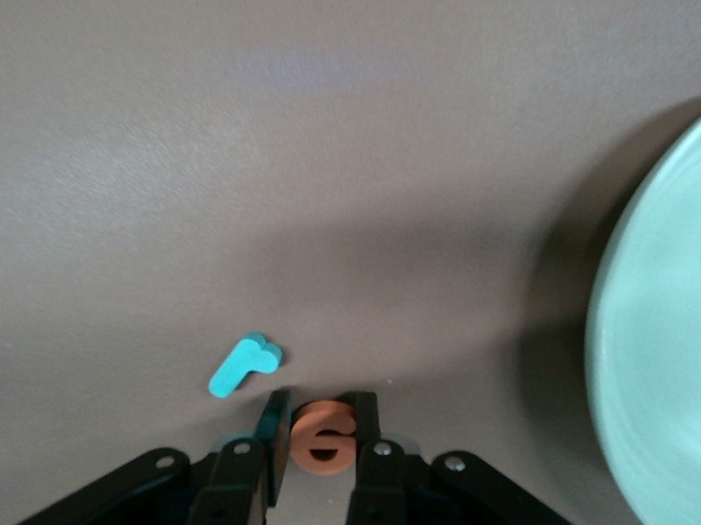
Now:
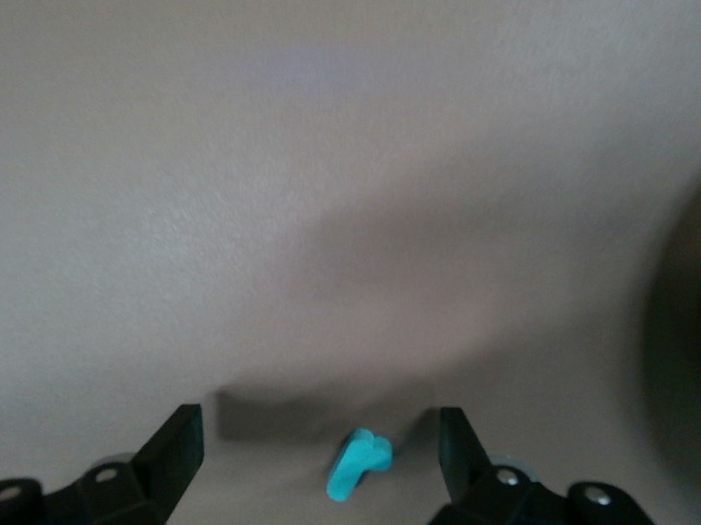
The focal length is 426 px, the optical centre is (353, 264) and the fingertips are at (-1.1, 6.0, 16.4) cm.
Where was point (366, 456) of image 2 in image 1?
[253, 357]
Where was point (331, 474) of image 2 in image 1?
[217, 368]
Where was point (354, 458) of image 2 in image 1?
[241, 357]
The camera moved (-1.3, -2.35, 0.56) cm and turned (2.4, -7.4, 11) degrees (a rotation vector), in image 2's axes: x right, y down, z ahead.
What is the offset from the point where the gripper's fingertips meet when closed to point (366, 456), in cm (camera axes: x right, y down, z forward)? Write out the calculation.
In image 1: (253, 357)
Lens distortion: small
Without the rotation = (253, 357) rotated by (-2.4, 7.4, -11) degrees = (330, 386)
Disparity in y = 386 - 456 = -70 px
Pixels from centre = 386 - 264 = 122 px
Depth = (focal length * move down - pixels from centre * move ahead) / disparity = (426 * (-2.35) - 122 * 0.56) / (-70) = (-1001.1 - 68.32) / (-70) = -1069.42 / (-70) = 15.3 cm
Right of the camera = (x - centre x) * depth / focal length = (366 - 353) * 15.3 / 426 = 0.5 cm
Down from the camera = (y - centre y) * depth / focal length = (456 - 264) * 15.3 / 426 = 6.9 cm
From the fingertips = (right, down, depth) - fingertips = (0.5, 6.9, 15.3) - (-1.1, 6.0, 16.4) = (1.6, 0.9, -1.1) cm
Between the fingers? yes
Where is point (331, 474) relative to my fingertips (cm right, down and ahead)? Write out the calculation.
In image 1: (217, 368)
Lens distortion: small
Without the rotation = (217, 368) rotated by (-2.4, 7.4, -11) degrees = (297, 402)
Disparity in y = 402 - 474 = -72 px
Pixels from centre = 402 - 264 = 138 px
Depth = (focal length * move down - pixels from centre * move ahead) / disparity = (426 * (-2.35) - 138 * 0.56) / (-72) = (-1001.1 - 77.28) / (-72) = -1078.38 / (-72) = 15.0 cm
Right of the camera = (x - centre x) * depth / focal length = (331 - 353) * 15.0 / 426 = -0.8 cm
Down from the camera = (y - centre y) * depth / focal length = (474 - 264) * 15.0 / 426 = 7.4 cm
From the fingertips = (right, down, depth) - fingertips = (-0.8, 7.4, 15.0) - (-1.1, 6.0, 16.4) = (0.3, 1.4, -1.4) cm
Between the fingers? maybe
